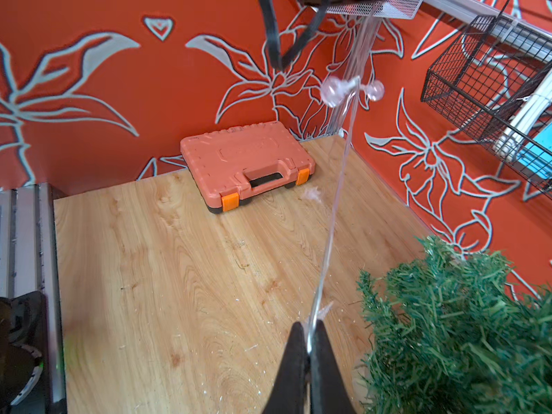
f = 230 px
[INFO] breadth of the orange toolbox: 10 inches.
